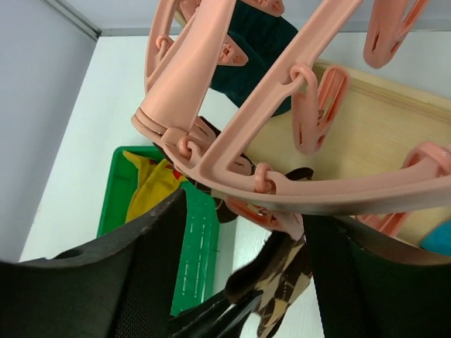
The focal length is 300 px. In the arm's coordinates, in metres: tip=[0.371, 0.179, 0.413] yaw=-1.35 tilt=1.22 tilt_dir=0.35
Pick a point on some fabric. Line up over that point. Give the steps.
Fabric: pixel (262, 35)
Spot straight below the gripper: (242, 194)
Gap right in the picture ~ -0.038 m, ignoring height (the point only appears right of the landing spot because of the viewpoint)
Gap up in the picture ~ 0.255 m
Picture right, in the arm's axes = (cos(yaw), sin(yaw)) = (cos(-1.35), sin(-1.35)) = (0.219, -0.976)
Picture up, in the arm's axes = (-sin(yaw), cos(yaw)) = (0.976, 0.219)
Move = gap right * picture right + gap up * picture up = -0.038 * (0.219, -0.976) + 0.255 * (0.976, 0.219) = (0.241, 0.093) m
Goal = tip + move = (0.371, 0.179) + (0.241, 0.093) = (0.612, 0.272) m
Distance to move = sqrt(0.241**2 + 0.093**2) = 0.258 m
Lined up to begin with (within 0.02 m)? 0.258 >= 0.02, so no
